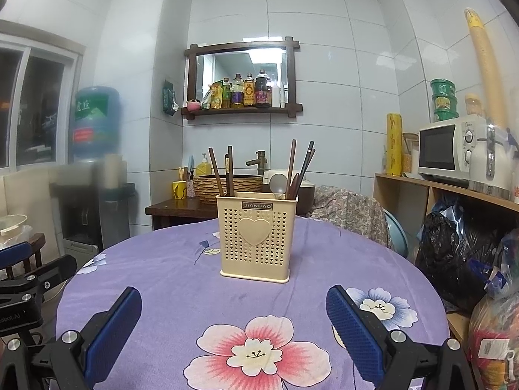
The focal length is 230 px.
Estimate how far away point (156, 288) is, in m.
0.387
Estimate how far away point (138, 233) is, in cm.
125.3
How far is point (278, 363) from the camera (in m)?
0.227
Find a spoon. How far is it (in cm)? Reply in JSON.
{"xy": [278, 183], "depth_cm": 42.9}
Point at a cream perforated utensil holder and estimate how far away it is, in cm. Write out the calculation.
Pixel: (255, 222)
Opposite edges: (220, 232), (292, 239)
Size in the image = sqrt((292 - 220)^2 + (239 - 232)^2) = 72 px
Real size ≈ 12.9 cm
Distance from the camera = focal length * real size / size in the image = 230 * 12.9 / 72 = 41.2 cm
